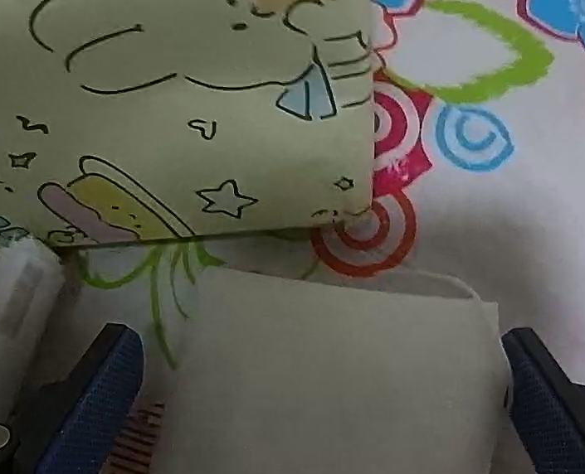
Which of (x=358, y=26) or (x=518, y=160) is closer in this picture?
(x=358, y=26)

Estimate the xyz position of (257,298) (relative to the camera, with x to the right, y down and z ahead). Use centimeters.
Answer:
(-0.8, 1.4, 11.4)

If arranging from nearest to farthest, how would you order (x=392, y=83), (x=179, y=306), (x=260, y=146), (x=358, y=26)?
(x=358, y=26)
(x=260, y=146)
(x=179, y=306)
(x=392, y=83)

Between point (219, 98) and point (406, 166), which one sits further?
point (406, 166)

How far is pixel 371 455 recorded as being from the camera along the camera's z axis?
91 millimetres

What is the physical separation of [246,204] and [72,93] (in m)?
0.050

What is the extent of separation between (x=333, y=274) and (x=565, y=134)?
0.089 m

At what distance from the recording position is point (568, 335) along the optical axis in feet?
0.380

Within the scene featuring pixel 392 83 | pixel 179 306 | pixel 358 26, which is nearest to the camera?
pixel 358 26

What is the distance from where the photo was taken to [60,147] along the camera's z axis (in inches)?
3.98

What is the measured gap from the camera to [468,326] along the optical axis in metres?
0.103

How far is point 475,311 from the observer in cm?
10.5

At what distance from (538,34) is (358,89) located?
0.125 m

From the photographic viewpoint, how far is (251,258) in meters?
0.141

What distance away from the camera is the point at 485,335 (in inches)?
4.01

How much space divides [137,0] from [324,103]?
0.133ft

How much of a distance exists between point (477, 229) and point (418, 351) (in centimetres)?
4.9

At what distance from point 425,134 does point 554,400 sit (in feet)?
0.312

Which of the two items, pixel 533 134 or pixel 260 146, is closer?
pixel 260 146

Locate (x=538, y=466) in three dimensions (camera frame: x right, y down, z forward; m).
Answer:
(0.048, 0.047, 0.086)

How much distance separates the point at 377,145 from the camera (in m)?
0.154

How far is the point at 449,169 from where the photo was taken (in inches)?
5.75

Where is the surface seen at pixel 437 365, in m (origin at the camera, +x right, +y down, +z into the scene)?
(0.029, 0.027, 0.099)
